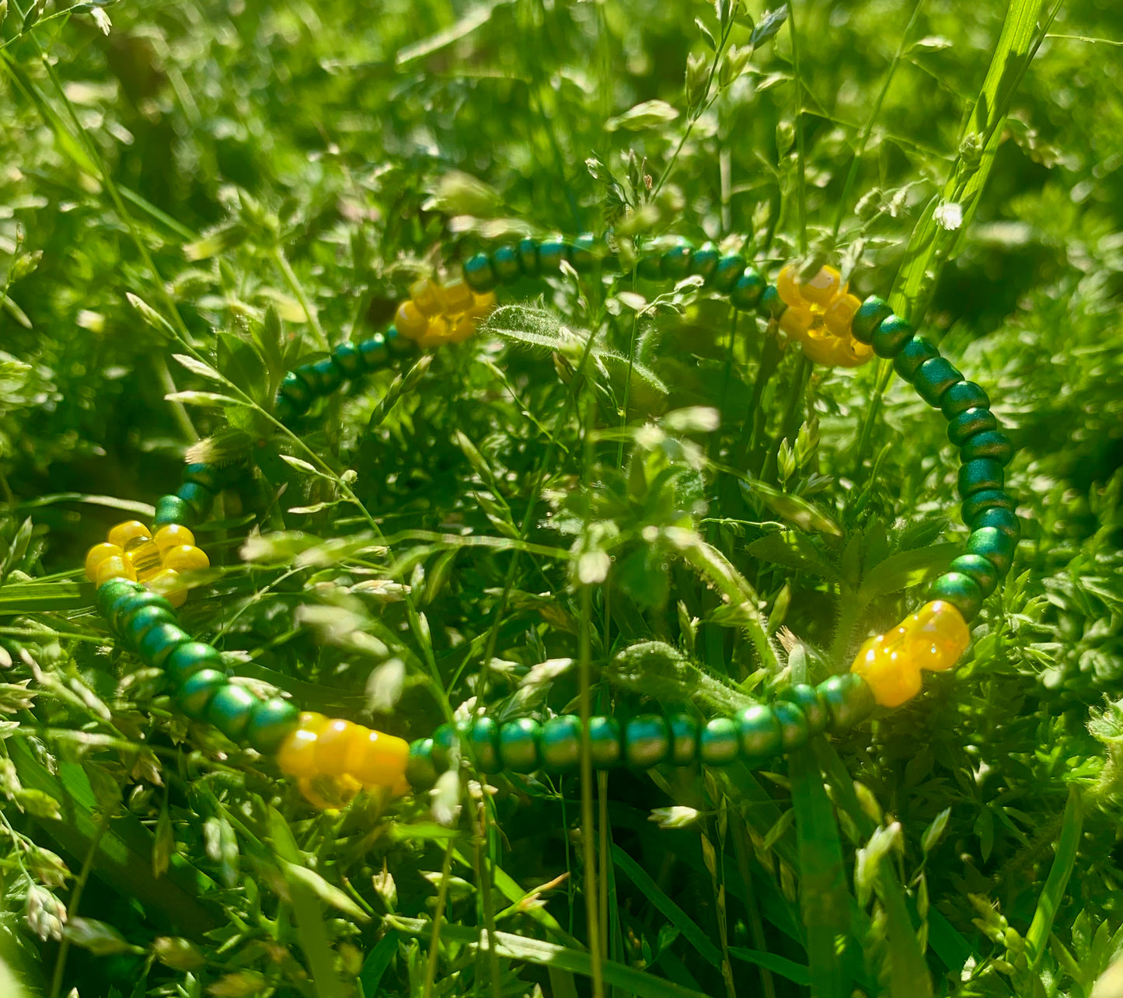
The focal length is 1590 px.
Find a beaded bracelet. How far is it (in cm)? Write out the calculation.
Pixel: (557, 741)
Edge pixels: (133, 647), (1009, 458)
Size in the image = √((1009 − 133)² + (647 − 458)²) = 896 px
Real size ≈ 6.3 cm
Distance from the camera = focal length × real size / size in the image = 1590 × 6.3 / 896 = 11.2 cm
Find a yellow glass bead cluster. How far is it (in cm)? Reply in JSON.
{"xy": [342, 759], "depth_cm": 10.6}
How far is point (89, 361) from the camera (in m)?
0.141
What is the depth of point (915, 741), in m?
0.111
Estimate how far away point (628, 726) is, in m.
0.106
